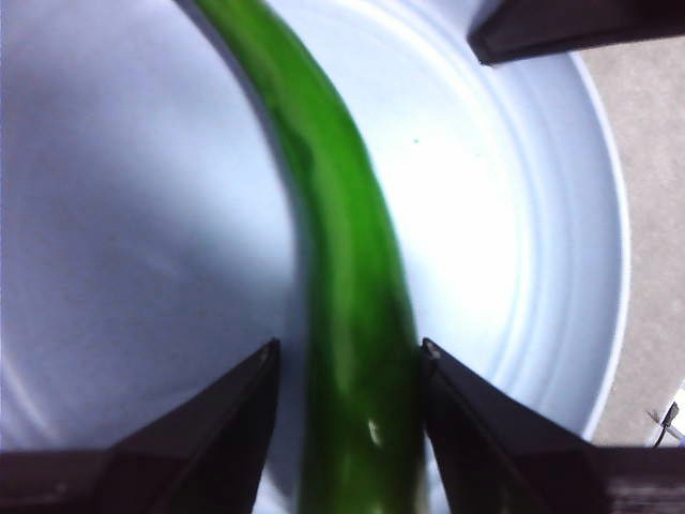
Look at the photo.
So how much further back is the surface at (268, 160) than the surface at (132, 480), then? 99mm
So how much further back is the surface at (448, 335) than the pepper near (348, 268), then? 59mm
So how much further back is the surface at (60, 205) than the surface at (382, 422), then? 22mm
